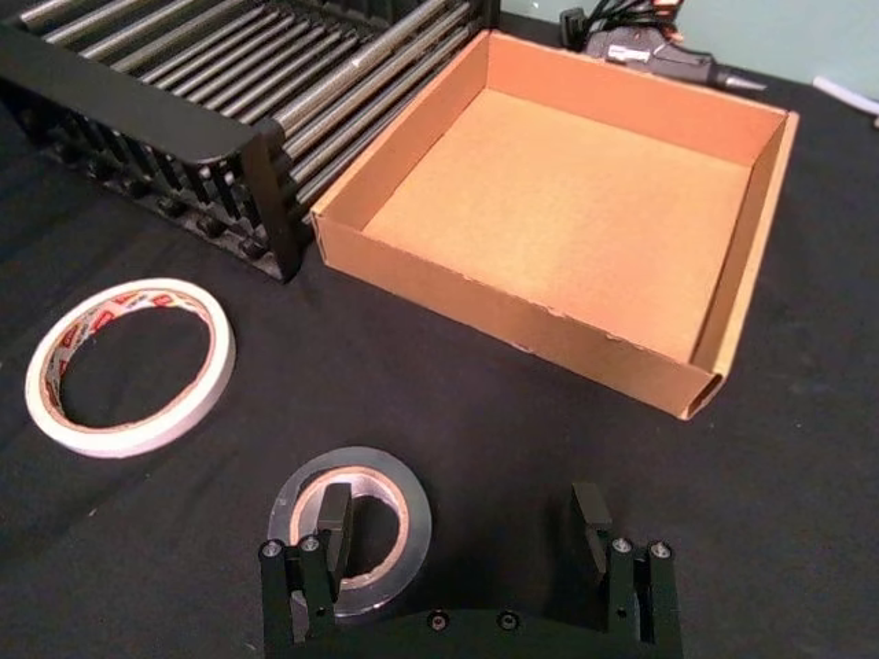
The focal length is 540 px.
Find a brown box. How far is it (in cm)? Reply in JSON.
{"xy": [566, 202], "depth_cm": 32.3}
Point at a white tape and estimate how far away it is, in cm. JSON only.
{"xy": [135, 438], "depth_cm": 22.9}
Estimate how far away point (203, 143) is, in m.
0.218
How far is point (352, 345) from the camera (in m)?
0.267
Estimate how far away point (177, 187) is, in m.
0.300
